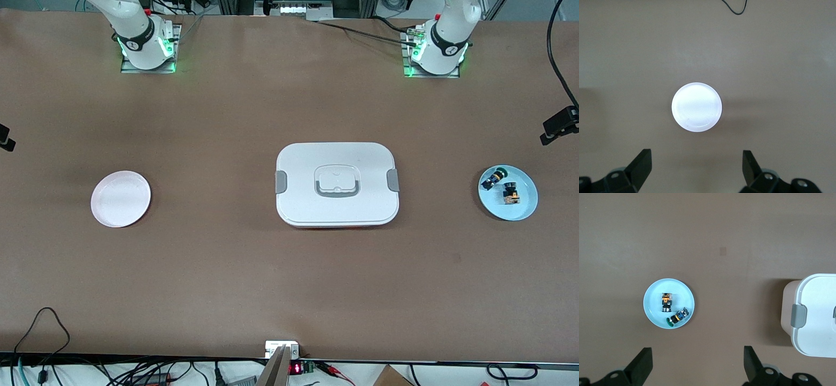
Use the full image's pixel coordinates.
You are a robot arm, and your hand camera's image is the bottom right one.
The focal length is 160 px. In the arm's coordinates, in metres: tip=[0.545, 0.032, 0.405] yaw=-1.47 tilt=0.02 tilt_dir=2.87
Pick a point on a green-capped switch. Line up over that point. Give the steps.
Green-capped switch: pixel (677, 317)
Where the gripper would land: (706, 296)
Gap right in the image ≈ -0.104 m
Gap up in the image ≈ -0.067 m
Image right, in the arm's axes = (cos(yaw), sin(yaw)) = (cos(-1.47), sin(-1.47)) = (0.101, -0.995)
Image up, in the arm's axes = (-sin(yaw), cos(yaw)) = (0.995, 0.101)
Move = gap right · image right + gap up · image up = -0.104 · (0.101, -0.995) + (-0.067) · (0.995, 0.101) = (-0.077, 0.097) m
Target = tip + move = (0.545, 0.032) + (-0.077, 0.097) = (0.468, 0.129) m
Length of the move = √((-0.077)² + 0.097²) = 0.124 m
Lined up before moving (within 0.02 m)? 0.124 ≥ 0.02, so no
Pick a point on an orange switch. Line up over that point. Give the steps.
Orange switch: pixel (666, 302)
Where the gripper would land: (706, 296)
Gap right in the image ≈ -0.140 m
Gap up in the image ≈ -0.013 m
Image right, in the arm's axes = (cos(yaw), sin(yaw)) = (cos(-1.47), sin(-1.47)) = (0.101, -0.995)
Image up, in the arm's axes = (-sin(yaw), cos(yaw)) = (0.995, 0.101)
Move = gap right · image right + gap up · image up = -0.140 · (0.101, -0.995) + (-0.013) · (0.995, 0.101) = (-0.027, 0.138) m
Target = tip + move = (0.545, 0.032) + (-0.027, 0.138) = (0.518, 0.170) m
Length of the move = √((-0.027)² + 0.138²) = 0.141 m
Lined up before moving (within 0.02 m)? 0.141 ≥ 0.02, so no
